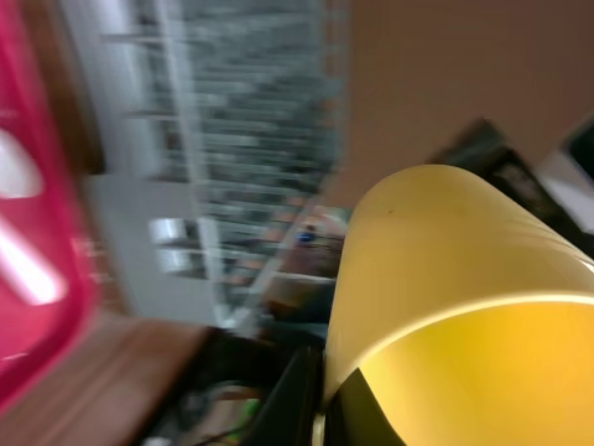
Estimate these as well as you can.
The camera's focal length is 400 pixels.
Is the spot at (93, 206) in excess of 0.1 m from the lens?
Yes.
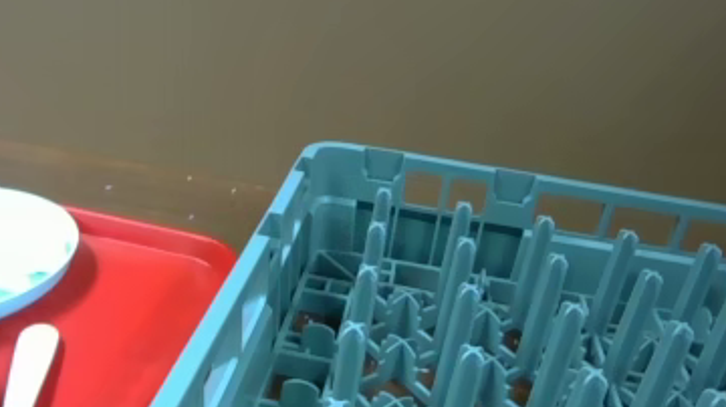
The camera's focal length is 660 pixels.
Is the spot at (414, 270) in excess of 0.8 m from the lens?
No.
